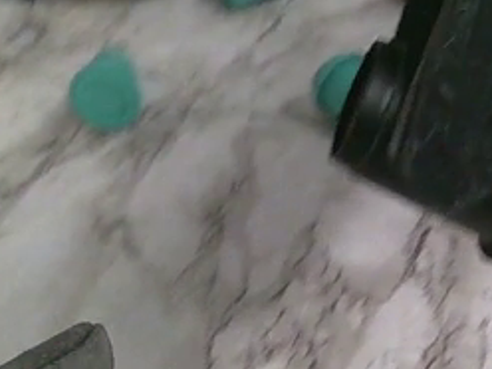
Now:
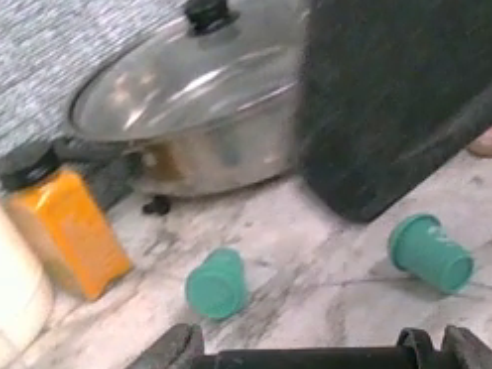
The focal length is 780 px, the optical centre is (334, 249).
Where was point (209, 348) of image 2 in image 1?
[91, 161]
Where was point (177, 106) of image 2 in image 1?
out of view
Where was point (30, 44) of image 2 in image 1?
out of view
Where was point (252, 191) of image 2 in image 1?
out of view
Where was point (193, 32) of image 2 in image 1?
out of view
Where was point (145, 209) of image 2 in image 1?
out of view
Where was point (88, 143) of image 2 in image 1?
out of view
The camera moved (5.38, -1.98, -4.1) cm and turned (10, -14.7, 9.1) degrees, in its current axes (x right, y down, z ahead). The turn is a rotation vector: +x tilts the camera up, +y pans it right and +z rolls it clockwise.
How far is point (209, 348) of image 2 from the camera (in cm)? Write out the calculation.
In image 1: (91, 161)
Lens distortion: small
Without the rotation = (91, 161) rotated by (-10, 14.7, -9.1) degrees = (299, 321)
Disparity in x = 299 - 209 = 90 px
Pixels from centre = 299 - 334 = -35 px
Depth = (focal length × move right - pixels from centre × move ahead) / disparity = (780 × 5.38 - (-35) × (-4.1)) / 90 = (4196.4 - 143.5) / 90 = 4052.9 / 90 = 45.0 cm
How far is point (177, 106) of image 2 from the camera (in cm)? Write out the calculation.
In image 1: out of view, so can't triangulate
Depth ≈ 68.2 cm
